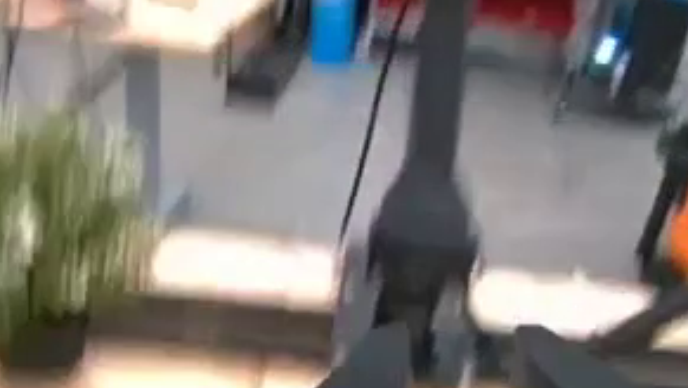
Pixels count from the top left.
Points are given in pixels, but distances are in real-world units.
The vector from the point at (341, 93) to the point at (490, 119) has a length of 0.78m.
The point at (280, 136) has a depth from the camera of 3.38m.
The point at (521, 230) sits 2.84m from the camera.
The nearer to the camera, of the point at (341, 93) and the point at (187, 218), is the point at (187, 218).
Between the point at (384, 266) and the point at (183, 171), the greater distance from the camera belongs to the point at (183, 171).
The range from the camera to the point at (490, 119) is 3.89m.
